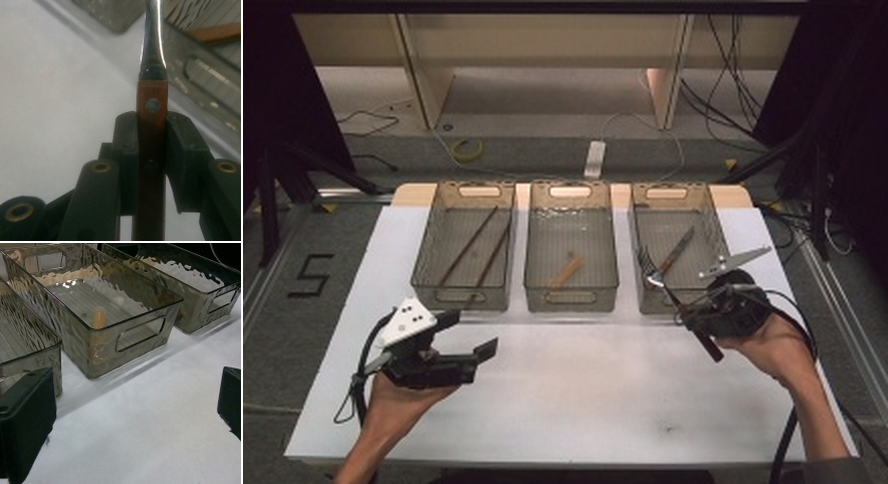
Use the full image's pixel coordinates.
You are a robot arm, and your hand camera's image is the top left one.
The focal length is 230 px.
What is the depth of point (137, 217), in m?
0.090
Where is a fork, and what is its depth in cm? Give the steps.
Location: (151, 93)
Edges: (136, 114), (166, 114)
Span in pixels = 166 - 136 = 30 px
Real span ≈ 1.1 cm
Distance = focal length * real span / span in pixels = 230 * 1.1 / 30 = 8.4 cm
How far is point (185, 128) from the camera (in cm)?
8.3
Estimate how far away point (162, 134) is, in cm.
8.8
